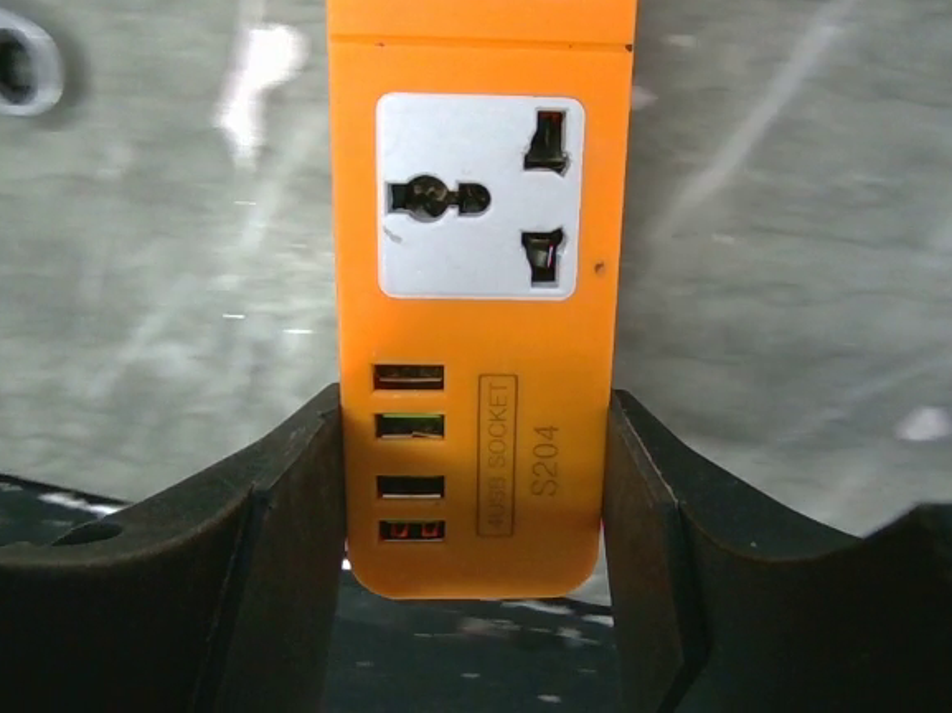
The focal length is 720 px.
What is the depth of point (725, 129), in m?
0.154
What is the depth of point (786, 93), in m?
0.150
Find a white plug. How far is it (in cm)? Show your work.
Position in the image: (477, 151)
Edges: (478, 297), (481, 95)
Apparent size = √((481 - 478)² + (297 - 95)²) = 202 px
Physical size ≈ 3.3 cm
Distance from the camera = focal length · physical size / apparent size = 720 · 3.3 / 202 = 11.8 cm
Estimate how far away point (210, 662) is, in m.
0.071
